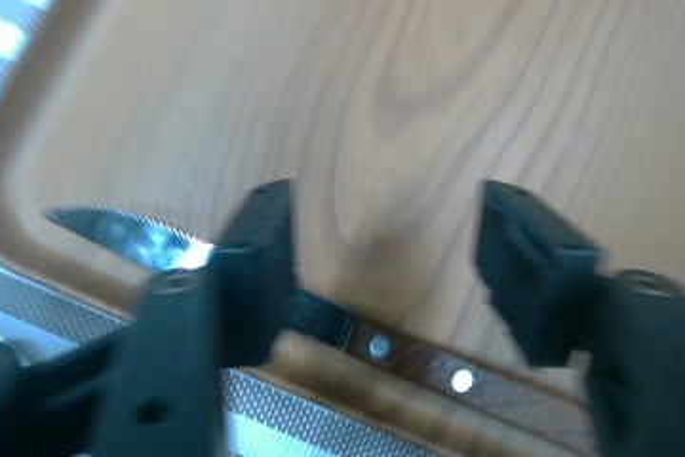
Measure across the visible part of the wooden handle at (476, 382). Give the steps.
Actual span ≈ 1.3 cm
Opposite edges: (467, 405), (482, 368)
Apparent span = sqrt((482 - 467)^2 + (405 - 368)^2) = 40 px
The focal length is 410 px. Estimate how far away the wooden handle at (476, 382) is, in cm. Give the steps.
Distance = focal length * actual span / apparent span = 410 * 1.3 / 40 = 13.3 cm
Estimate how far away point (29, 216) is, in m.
0.135
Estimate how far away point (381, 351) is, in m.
0.136
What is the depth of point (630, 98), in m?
0.152
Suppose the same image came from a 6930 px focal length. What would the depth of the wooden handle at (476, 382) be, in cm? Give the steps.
Distance = focal length * actual span / apparent span = 6930 * 1.3 / 40 = 225.2 cm
